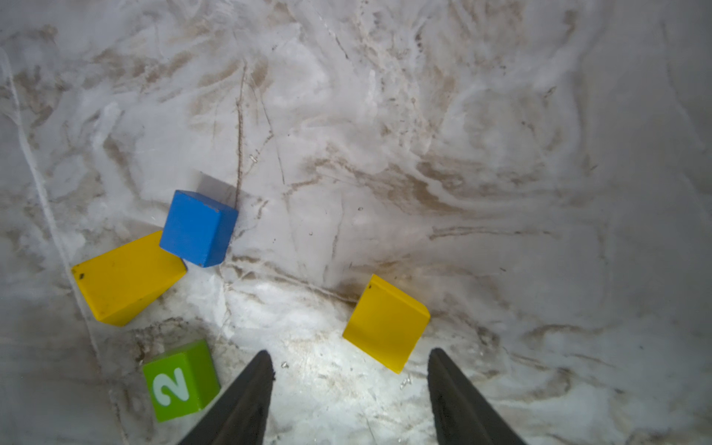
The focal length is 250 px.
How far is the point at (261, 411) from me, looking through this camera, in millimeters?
83

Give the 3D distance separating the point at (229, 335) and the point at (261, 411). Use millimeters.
72

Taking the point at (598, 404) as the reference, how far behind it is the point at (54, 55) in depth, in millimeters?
47

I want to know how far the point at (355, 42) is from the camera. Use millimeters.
130

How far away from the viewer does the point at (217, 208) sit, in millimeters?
127

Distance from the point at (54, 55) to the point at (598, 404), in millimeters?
354

